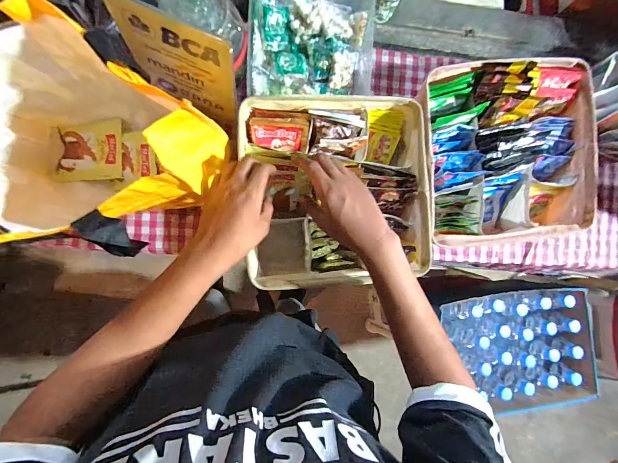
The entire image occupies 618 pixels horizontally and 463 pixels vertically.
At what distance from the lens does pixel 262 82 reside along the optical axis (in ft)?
1.653

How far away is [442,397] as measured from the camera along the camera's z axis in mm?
348

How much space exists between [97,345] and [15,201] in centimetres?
23.2

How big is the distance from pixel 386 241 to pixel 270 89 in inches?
12.72

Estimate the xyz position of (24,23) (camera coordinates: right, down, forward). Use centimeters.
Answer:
(-26.9, -19.7, 29.1)

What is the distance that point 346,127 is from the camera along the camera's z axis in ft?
1.580

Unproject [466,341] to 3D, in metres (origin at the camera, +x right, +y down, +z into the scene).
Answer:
(0.424, 0.296, 0.828)

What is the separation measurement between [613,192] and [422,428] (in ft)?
2.041

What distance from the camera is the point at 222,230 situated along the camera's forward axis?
1.121 feet

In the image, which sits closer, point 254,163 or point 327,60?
point 254,163

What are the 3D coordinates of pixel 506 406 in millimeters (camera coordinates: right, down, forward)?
(492, 436, 767)

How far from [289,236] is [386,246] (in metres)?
0.207

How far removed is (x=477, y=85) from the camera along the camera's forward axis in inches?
19.23

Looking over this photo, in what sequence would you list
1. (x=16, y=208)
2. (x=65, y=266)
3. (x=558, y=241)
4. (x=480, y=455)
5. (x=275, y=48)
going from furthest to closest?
(x=65, y=266) > (x=558, y=241) > (x=275, y=48) > (x=16, y=208) > (x=480, y=455)

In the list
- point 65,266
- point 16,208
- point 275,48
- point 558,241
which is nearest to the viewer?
point 16,208

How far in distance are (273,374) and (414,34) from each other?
60.9 centimetres

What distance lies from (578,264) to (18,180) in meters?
0.945

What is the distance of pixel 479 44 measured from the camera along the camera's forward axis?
1.896 feet

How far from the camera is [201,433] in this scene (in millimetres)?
218

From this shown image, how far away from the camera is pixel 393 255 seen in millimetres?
388

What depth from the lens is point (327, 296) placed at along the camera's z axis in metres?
1.455

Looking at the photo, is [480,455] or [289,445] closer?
[289,445]

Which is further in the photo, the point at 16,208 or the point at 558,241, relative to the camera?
the point at 558,241
